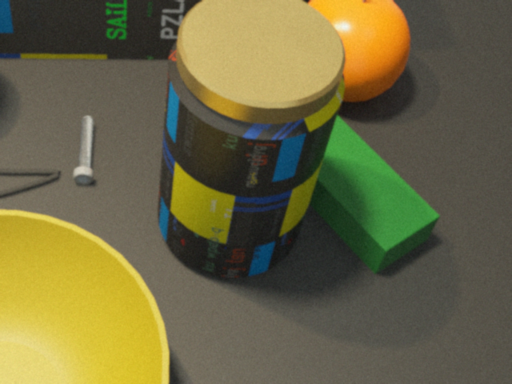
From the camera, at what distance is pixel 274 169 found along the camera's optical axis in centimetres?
40.3

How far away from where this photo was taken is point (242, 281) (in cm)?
48.9

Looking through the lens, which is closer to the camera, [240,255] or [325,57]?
[325,57]

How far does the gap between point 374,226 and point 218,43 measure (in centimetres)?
16.5

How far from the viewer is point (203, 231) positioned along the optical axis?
451 mm

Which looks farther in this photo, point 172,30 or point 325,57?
point 172,30

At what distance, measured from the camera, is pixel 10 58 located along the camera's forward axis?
1.874ft

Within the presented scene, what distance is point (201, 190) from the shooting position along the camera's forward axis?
425 mm

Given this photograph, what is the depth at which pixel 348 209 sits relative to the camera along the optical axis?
499mm

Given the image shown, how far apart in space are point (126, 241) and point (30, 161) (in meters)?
0.086

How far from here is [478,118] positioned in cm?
60.0

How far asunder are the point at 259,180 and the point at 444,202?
18.7 cm

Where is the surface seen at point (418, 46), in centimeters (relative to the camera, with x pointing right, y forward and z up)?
(12.7, 63.8, 11.3)

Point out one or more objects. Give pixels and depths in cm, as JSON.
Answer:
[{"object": "bolt", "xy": [85, 153], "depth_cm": 51.8}]

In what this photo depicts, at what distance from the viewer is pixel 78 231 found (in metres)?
0.430

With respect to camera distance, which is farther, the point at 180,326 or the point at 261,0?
the point at 180,326

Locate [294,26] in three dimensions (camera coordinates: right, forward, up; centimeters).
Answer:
(1.9, 40.4, 8.2)

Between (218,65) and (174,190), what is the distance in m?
0.091
